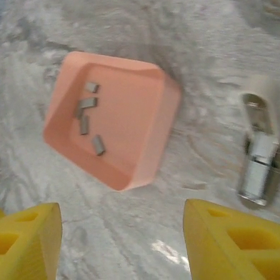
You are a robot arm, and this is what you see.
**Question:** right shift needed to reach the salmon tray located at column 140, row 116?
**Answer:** Yes.

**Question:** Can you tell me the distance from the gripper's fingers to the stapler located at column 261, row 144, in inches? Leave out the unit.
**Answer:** 6.3

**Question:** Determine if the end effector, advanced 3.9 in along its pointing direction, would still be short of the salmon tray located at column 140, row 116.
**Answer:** Yes.

